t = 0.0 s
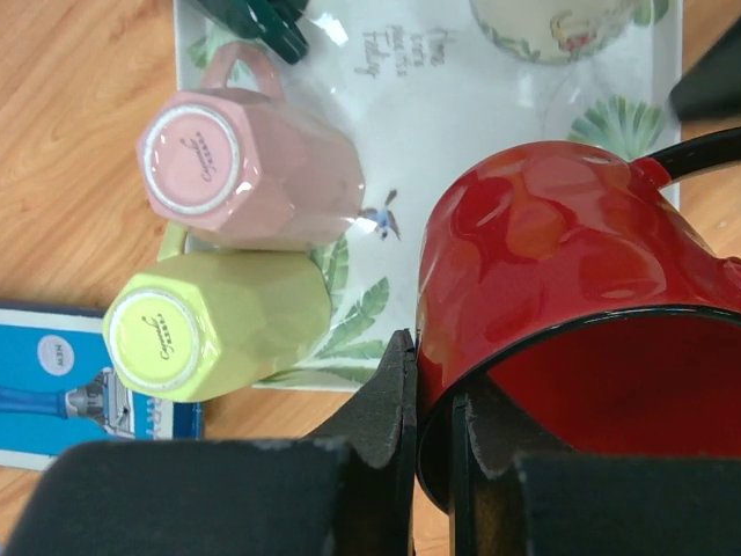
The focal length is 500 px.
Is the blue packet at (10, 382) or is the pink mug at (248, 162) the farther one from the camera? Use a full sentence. Between the pink mug at (248, 162) and the blue packet at (10, 382), the one that lies farther from the camera is the blue packet.
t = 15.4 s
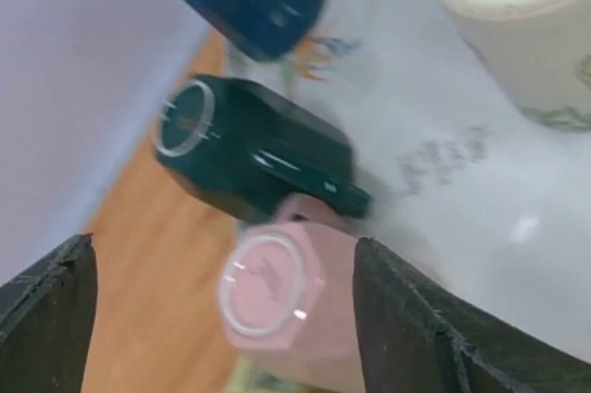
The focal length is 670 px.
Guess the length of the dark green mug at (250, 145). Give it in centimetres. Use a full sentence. Tip to tip, the dark green mug at (250, 145) measures about 13.2 centimetres.
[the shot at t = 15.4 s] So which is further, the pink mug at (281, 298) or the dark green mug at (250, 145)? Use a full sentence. Of the pink mug at (281, 298) and the dark green mug at (250, 145), the camera is farther from the dark green mug.
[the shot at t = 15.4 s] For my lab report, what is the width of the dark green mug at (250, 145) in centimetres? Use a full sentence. Width-wise, the dark green mug at (250, 145) comes in at 7.8 centimetres.
